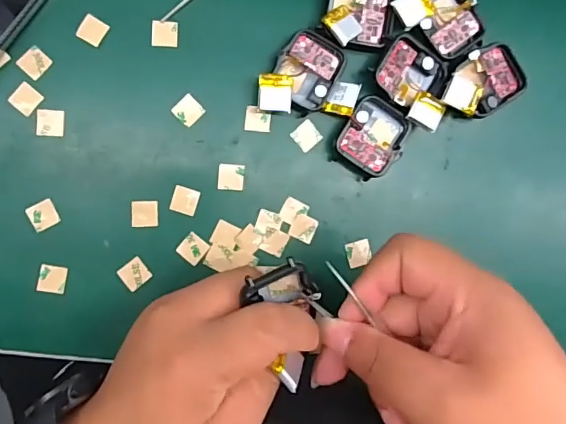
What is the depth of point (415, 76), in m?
0.29
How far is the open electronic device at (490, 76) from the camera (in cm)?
29.6
